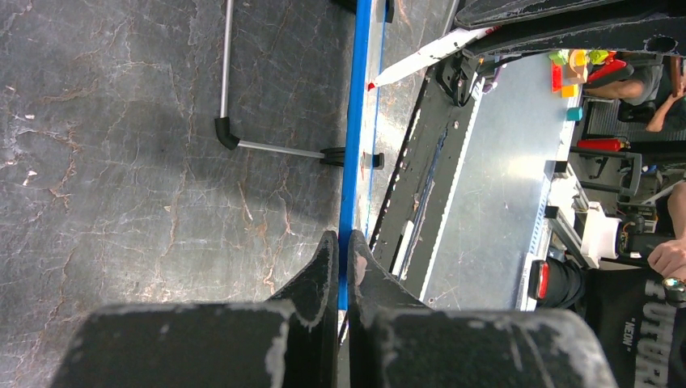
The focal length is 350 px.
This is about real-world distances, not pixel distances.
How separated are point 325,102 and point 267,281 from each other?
0.174 meters

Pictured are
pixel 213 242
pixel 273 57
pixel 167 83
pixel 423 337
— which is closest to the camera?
pixel 423 337

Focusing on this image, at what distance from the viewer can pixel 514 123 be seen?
62.9 cm

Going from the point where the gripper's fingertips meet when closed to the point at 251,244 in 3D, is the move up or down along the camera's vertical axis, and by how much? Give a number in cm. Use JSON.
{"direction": "down", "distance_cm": 2.3}

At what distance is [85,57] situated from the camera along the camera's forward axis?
20.7 centimetres

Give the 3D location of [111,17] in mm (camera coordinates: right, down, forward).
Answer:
(-147, -110, 214)

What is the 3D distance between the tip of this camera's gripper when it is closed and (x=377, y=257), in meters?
0.263

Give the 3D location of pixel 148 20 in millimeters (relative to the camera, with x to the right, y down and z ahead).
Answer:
(-131, -115, 228)

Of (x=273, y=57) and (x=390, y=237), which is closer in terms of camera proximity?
(x=273, y=57)

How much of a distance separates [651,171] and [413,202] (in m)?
3.615

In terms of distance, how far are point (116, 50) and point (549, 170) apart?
2.692 ft

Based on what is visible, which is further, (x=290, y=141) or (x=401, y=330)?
(x=290, y=141)

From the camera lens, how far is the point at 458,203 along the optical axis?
512 mm

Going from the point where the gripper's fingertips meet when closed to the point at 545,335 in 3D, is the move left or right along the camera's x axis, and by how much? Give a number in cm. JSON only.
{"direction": "right", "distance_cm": 2.0}

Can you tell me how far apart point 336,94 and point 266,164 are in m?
0.104

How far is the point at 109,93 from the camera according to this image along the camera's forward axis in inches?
8.52

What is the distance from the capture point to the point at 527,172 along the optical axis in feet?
2.262

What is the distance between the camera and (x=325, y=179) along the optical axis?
1.118ft

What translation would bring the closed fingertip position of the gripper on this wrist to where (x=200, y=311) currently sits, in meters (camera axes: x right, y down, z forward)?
(-0.012, -0.007, -0.116)

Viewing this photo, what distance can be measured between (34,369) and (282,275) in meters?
0.170

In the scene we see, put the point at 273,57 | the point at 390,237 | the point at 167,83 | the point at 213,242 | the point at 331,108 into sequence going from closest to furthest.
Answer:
1. the point at 167,83
2. the point at 213,242
3. the point at 273,57
4. the point at 331,108
5. the point at 390,237

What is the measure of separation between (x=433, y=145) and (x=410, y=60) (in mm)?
293

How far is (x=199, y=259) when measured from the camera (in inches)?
10.34

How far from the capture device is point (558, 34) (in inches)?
6.06

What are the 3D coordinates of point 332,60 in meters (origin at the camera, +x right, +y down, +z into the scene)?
(-0.015, -0.130, 0.336)

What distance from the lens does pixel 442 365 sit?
30 millimetres

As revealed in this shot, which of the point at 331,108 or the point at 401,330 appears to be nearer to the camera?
the point at 401,330
